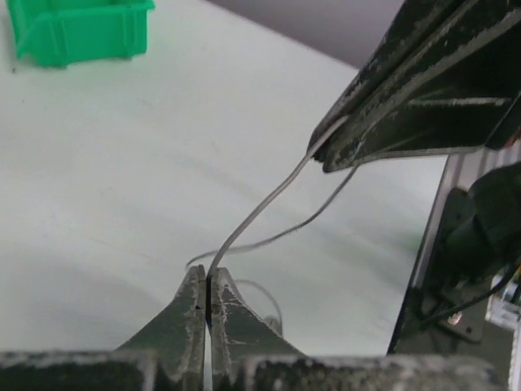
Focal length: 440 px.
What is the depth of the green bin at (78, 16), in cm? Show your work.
Physical size: about 17.6 cm
Edges: (11, 22), (146, 22)
Size in the image = 146 - 11 = 135 px
Depth = focal length * physical size / size in the image = 440 * 17.6 / 135 = 57.4 cm
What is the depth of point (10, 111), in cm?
53.6
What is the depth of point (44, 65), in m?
0.58
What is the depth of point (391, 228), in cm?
52.5
